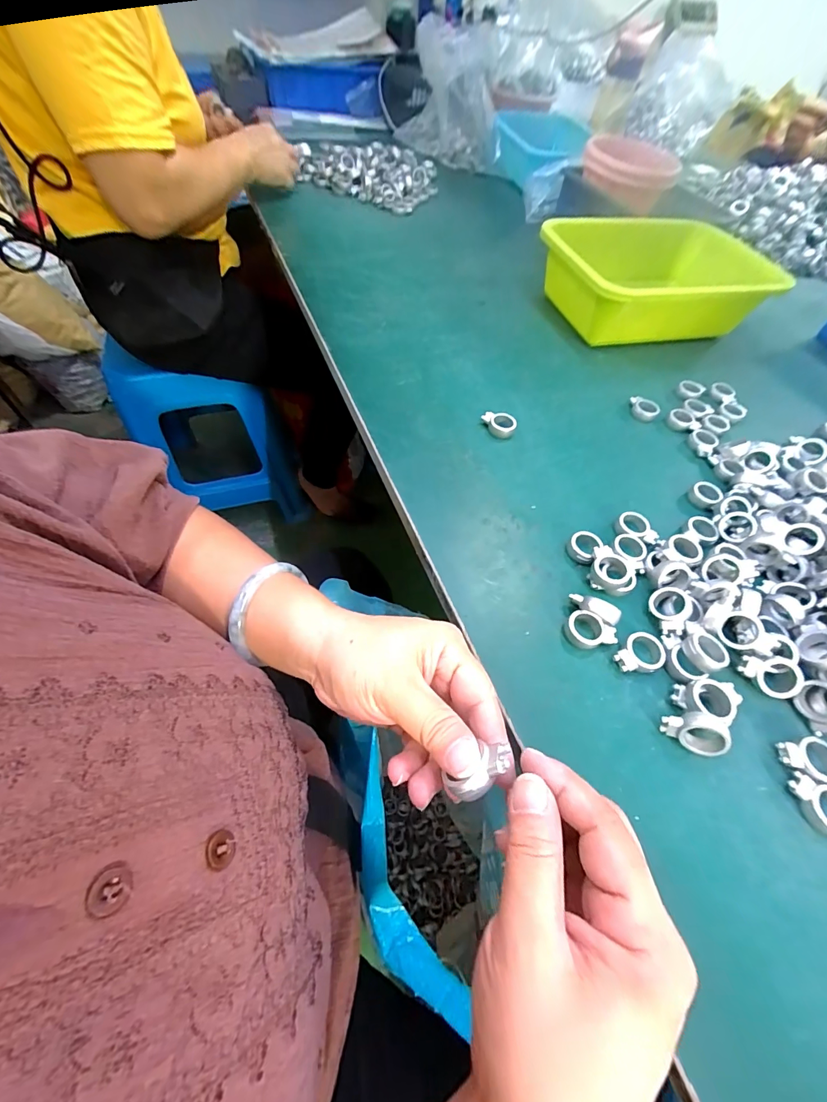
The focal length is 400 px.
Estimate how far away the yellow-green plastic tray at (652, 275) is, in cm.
52.5
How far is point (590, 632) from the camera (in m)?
0.272
